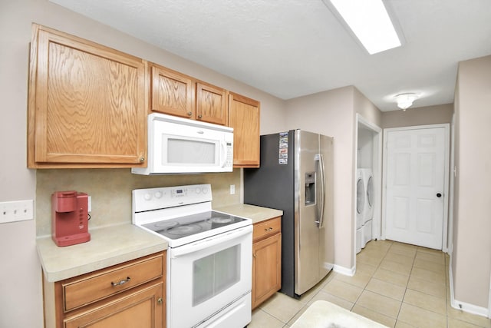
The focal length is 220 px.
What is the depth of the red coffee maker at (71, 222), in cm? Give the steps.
Edges: (70, 190), (70, 245)
Actual size ≈ 33.7 cm
Size in pixels = 245 − 190 = 55 px
Depth = focal length × actual size ÷ size in pixels = 220 × 33.7 ÷ 55 = 134.8 cm
